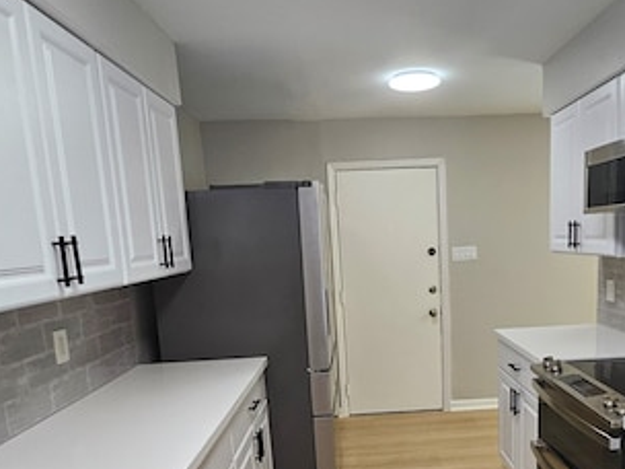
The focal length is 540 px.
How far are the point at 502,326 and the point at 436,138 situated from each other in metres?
1.59

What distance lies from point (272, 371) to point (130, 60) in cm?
149

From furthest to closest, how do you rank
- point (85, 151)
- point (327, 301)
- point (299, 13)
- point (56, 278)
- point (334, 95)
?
1. point (334, 95)
2. point (327, 301)
3. point (299, 13)
4. point (85, 151)
5. point (56, 278)

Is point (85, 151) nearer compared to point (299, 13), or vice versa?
point (85, 151)

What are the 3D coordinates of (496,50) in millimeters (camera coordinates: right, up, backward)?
(957, 909, -2867)

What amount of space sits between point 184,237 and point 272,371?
31.0 inches

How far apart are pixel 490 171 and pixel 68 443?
359 cm

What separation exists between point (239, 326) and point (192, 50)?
1.34m

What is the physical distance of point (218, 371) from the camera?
99.3 inches

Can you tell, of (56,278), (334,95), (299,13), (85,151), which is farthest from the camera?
(334,95)

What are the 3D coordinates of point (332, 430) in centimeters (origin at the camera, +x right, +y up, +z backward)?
(11, -106, -275)

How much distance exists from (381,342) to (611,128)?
2.53 metres

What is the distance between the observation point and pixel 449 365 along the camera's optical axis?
4282 millimetres

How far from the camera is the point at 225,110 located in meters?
4.06

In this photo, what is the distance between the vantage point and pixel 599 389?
1.80 meters

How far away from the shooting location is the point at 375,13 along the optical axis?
7.95 ft

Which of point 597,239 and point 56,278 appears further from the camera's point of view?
point 597,239

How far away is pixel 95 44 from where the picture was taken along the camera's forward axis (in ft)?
6.62

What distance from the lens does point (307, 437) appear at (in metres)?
2.75

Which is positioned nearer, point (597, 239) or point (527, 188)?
point (597, 239)

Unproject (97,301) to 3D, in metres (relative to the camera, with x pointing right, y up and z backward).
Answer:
(-0.91, -0.32, -2.46)

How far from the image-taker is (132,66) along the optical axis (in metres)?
2.29

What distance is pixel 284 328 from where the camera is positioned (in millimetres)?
2754
